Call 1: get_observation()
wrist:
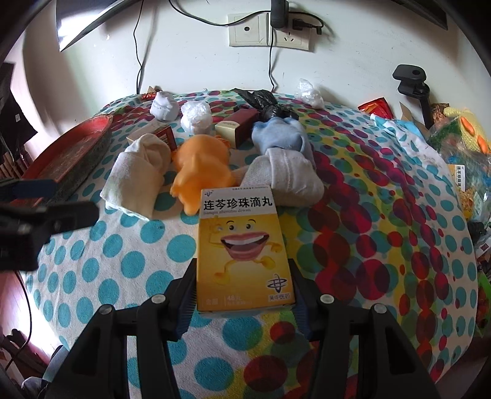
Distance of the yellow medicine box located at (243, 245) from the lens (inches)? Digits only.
4.1
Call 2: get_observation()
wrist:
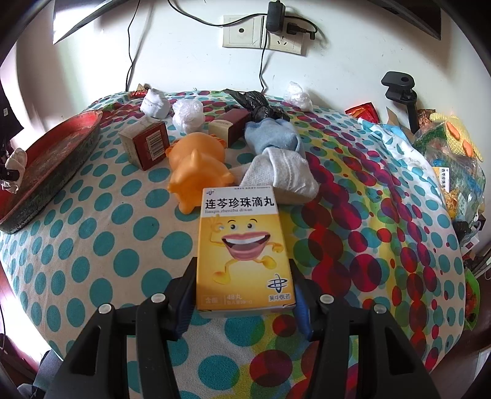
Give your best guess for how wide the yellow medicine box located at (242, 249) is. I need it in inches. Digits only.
1.9
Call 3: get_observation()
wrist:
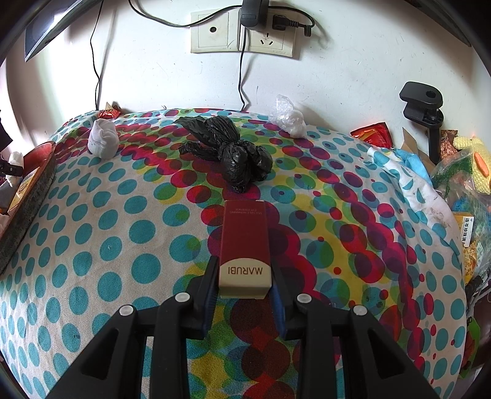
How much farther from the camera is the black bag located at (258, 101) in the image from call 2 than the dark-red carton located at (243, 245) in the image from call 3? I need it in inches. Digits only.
5.9
